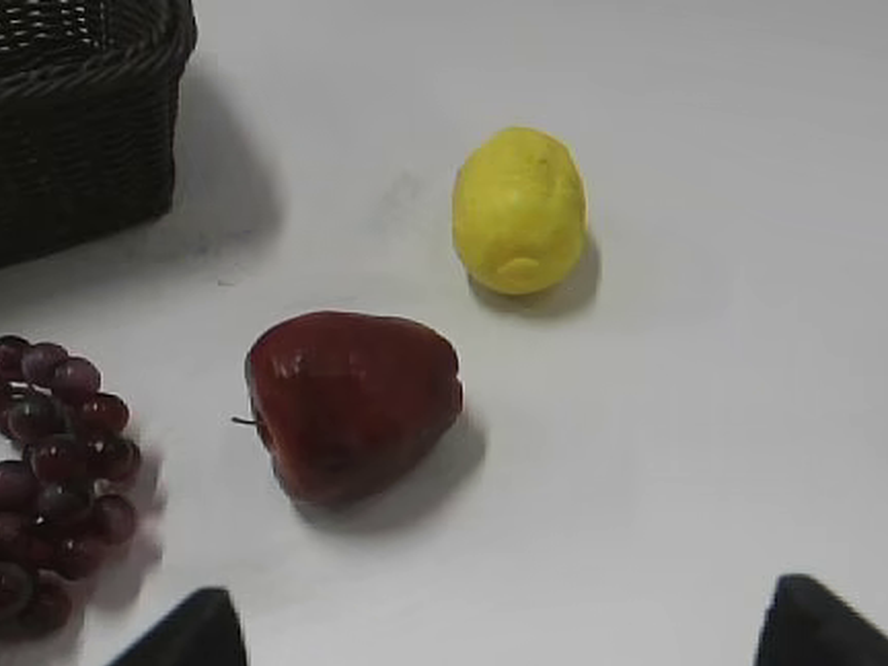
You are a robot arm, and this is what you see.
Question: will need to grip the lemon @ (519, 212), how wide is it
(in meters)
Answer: Probably around 0.059 meters.

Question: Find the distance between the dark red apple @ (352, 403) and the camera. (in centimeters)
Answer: Close to 35.6 centimeters.

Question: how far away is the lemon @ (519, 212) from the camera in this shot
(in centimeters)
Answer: 42.9 centimeters, roughly.

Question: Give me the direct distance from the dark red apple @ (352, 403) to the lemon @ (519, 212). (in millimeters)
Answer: 126 millimeters

